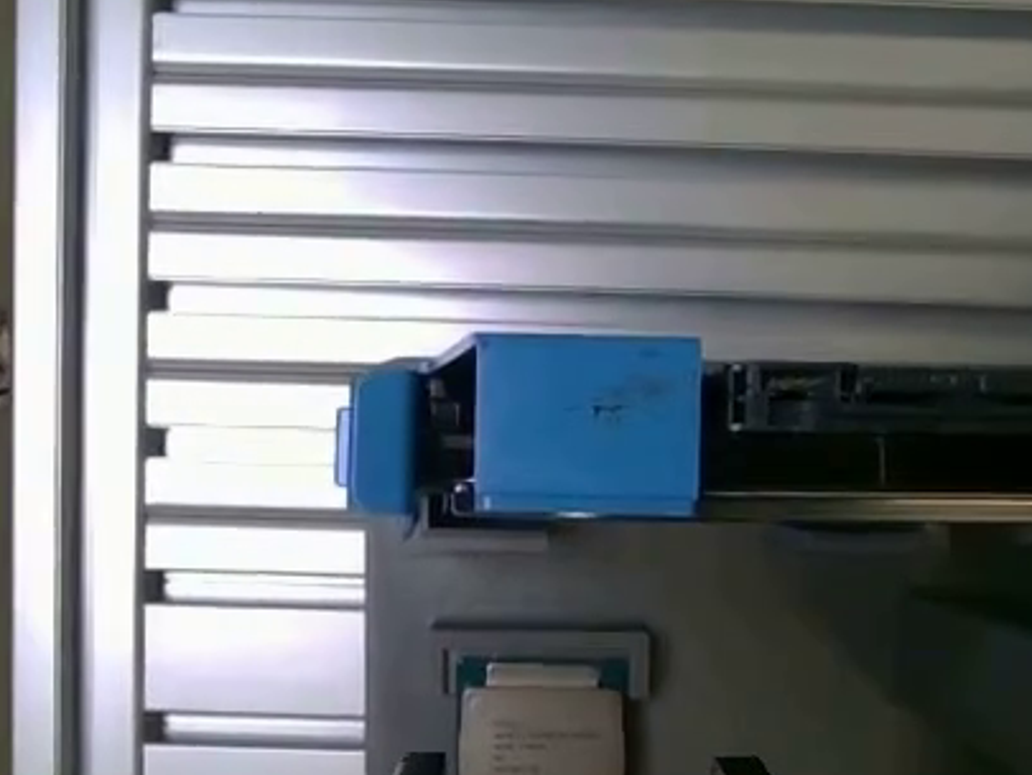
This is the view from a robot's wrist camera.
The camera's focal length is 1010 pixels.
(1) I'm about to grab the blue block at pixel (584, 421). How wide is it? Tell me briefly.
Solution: Just about 2.5 centimeters.
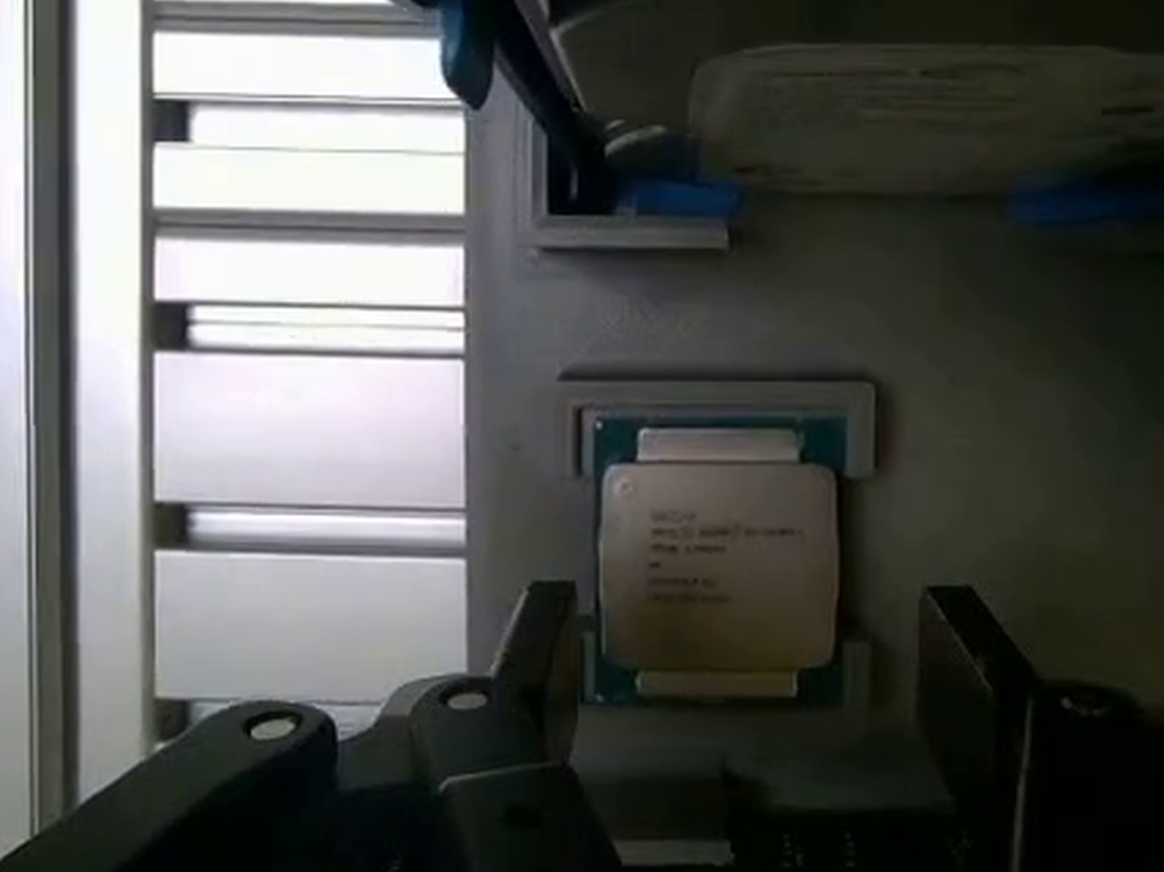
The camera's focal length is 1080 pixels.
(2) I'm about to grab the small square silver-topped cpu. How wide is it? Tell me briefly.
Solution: Just about 4.1 centimeters.
